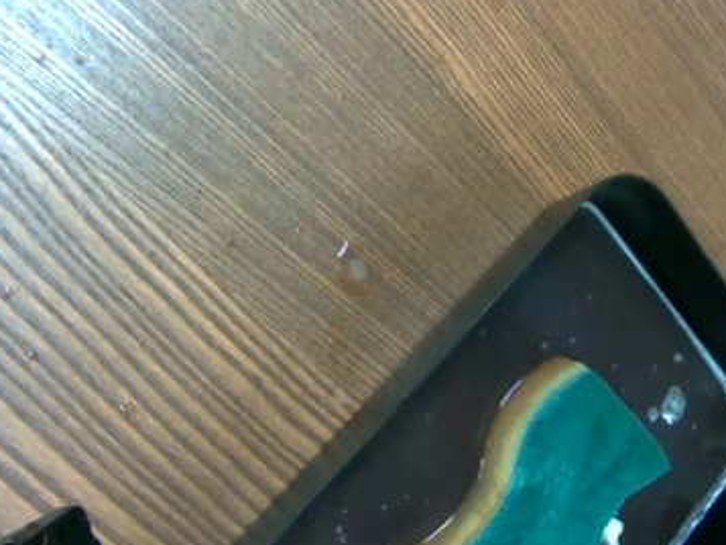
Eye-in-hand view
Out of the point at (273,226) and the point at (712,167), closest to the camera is the point at (273,226).
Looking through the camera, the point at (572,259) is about 28.7 cm away.
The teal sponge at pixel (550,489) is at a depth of 25.6 cm.
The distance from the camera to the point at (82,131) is 24.0 cm.
